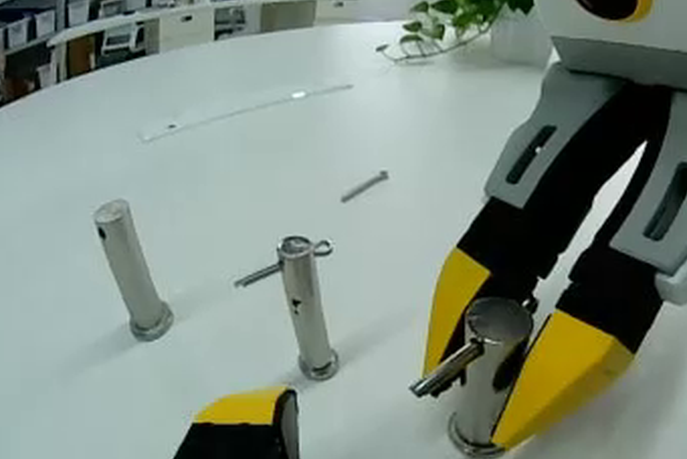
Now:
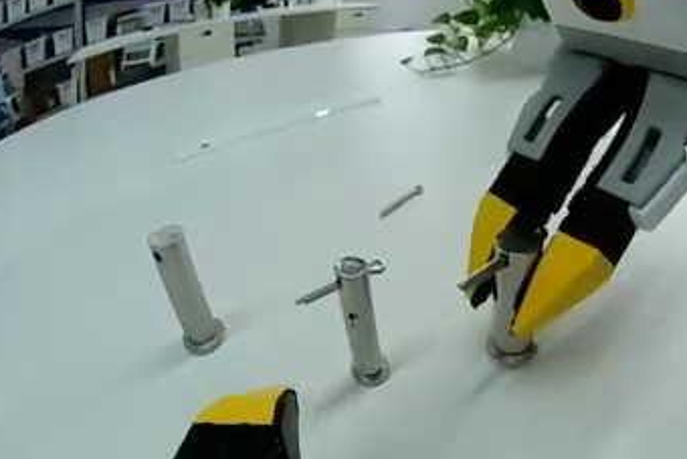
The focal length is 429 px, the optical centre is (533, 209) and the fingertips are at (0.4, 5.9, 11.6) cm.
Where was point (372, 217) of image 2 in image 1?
[332, 201]
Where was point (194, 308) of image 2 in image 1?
[141, 290]
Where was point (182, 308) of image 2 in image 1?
[129, 290]
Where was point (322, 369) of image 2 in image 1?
[268, 359]
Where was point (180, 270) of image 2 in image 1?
[126, 249]
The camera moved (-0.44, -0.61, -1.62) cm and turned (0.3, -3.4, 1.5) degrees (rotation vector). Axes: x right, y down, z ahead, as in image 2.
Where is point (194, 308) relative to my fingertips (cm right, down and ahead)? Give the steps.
In image 1: (141, 290)
Lens distortion: too large to triangulate
Depth: about 15.5 cm
Right of the camera: about -16.4 cm
Down from the camera: about 4.8 cm
Offset = (right, down, depth) - fingertips = (-16.4, 4.8, 15.5) - (0.4, 5.9, 11.6) = (-16.8, -1.1, 3.9) cm
Between the fingers? no
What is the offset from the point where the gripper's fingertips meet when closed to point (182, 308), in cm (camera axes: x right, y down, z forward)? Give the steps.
In image 1: (129, 290)
Lens distortion: too large to triangulate
Depth: about 15.0 cm
Right of the camera: about -16.8 cm
Down from the camera: about 4.8 cm
Offset = (right, down, depth) - fingertips = (-16.8, 4.8, 15.0) - (0.4, 5.9, 11.6) = (-17.2, -1.1, 3.4) cm
Between the fingers? no
